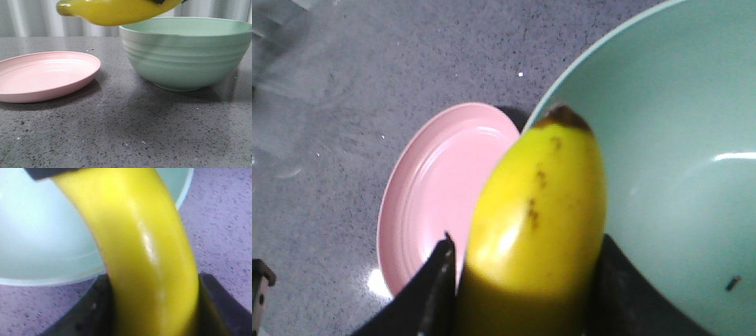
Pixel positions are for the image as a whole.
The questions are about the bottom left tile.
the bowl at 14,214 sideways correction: 12 cm to the left
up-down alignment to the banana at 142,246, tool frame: 3 cm up
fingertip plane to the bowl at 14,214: 15 cm
